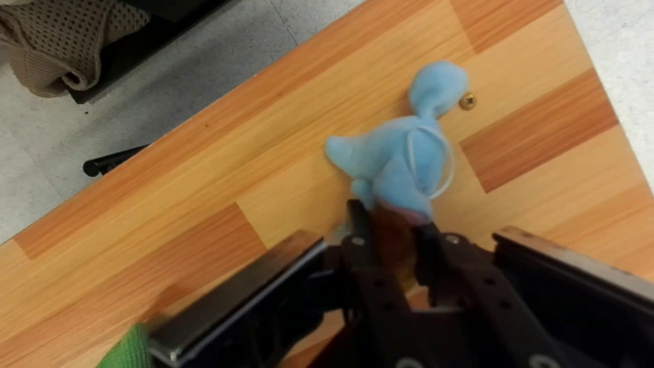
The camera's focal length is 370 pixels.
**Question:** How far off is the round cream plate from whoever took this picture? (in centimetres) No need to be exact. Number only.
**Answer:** not in frame

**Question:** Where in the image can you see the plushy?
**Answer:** (398,158)

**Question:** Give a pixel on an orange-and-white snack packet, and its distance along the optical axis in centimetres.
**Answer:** not in this picture

